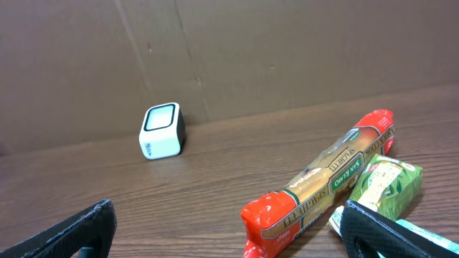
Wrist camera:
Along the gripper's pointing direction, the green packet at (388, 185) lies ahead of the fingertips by 131 millimeters.
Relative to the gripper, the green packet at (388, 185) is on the right.
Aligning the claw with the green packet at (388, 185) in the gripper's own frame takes 174 millimeters to the right and 90 millimeters down.
